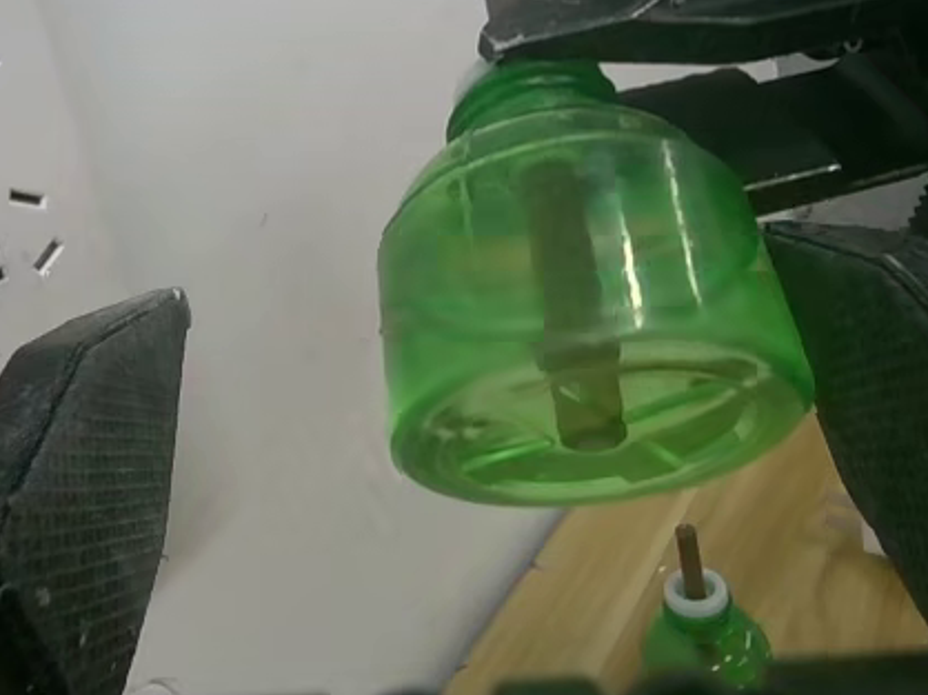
**If you read the photo like a line of Hebrew text, does the small white cap @ <709, 607> come before or after the middle?
[A] after [B] before**
[B] before

**If only the left half of the picture were blacked out, would the small white cap @ <709, 607> be mostly blacked out too?
[A] no [B] yes**
[A] no

